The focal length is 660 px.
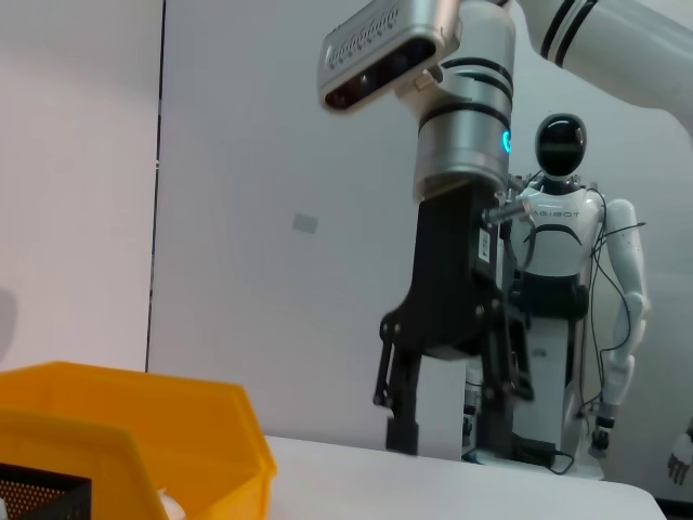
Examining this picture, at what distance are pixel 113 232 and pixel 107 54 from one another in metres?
0.198

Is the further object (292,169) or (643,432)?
(643,432)

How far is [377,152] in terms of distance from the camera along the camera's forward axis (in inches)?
30.77

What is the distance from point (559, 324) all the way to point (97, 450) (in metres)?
2.202

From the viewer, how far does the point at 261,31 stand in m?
0.811

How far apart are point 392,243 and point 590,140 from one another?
6.633 feet

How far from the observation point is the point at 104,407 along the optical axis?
549 millimetres

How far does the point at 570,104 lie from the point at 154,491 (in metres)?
2.497

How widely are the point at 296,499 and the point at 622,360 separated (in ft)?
6.014

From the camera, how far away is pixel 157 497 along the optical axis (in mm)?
384

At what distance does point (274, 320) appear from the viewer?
2.663 ft

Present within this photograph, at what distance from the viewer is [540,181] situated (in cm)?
225.1

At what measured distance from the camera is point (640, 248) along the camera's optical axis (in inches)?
86.82

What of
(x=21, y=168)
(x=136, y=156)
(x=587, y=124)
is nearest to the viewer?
(x=21, y=168)

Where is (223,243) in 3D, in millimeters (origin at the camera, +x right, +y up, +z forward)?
(-145, 25, 825)

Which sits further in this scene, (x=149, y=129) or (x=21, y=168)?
(x=149, y=129)

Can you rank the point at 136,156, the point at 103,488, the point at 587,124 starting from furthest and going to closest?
the point at 587,124 > the point at 136,156 > the point at 103,488

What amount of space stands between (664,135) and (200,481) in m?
2.445

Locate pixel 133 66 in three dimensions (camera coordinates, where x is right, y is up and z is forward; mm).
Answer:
(-243, 233, 787)

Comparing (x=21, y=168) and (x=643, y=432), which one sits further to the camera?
(x=643, y=432)

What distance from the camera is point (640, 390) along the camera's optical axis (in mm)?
2507

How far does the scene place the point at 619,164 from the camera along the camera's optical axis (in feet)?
8.242

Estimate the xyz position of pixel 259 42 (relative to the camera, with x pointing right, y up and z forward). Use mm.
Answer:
(-98, 270, 812)
